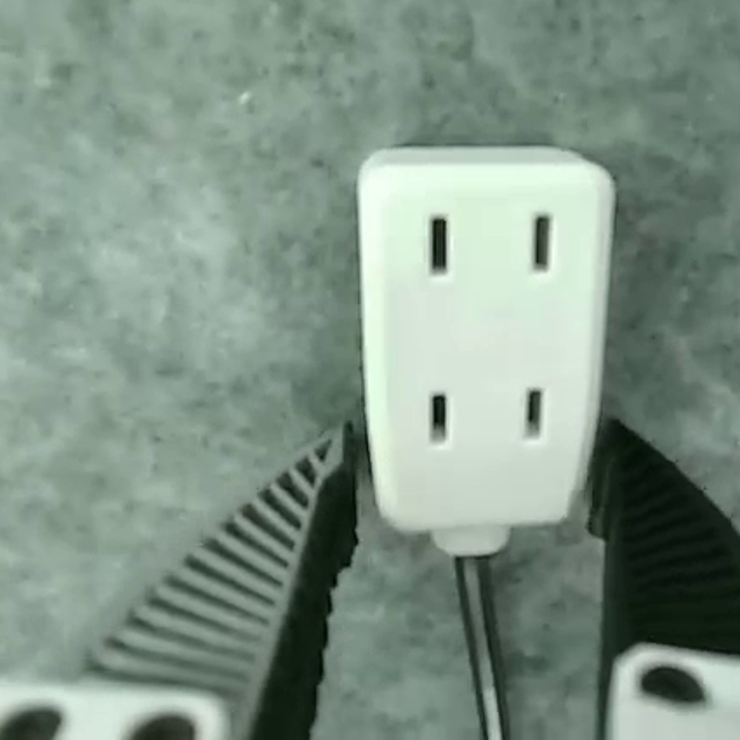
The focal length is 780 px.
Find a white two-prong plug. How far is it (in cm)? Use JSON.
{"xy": [485, 244], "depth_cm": 9.8}
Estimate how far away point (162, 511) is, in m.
0.13
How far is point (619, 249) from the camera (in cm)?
11.8
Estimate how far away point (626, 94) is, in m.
0.11
